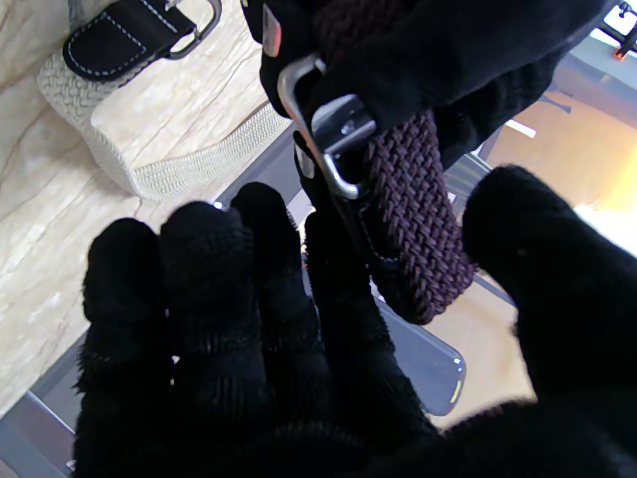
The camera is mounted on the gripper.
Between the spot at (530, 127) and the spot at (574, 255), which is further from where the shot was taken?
The spot at (530, 127).

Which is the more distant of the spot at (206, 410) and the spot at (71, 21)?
The spot at (71, 21).

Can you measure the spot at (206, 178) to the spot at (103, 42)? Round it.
19cm.

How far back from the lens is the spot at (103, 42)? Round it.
16cm.

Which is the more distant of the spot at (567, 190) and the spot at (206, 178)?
The spot at (567, 190).

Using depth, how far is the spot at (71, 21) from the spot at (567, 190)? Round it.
72cm.

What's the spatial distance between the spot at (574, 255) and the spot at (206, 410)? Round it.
8cm.

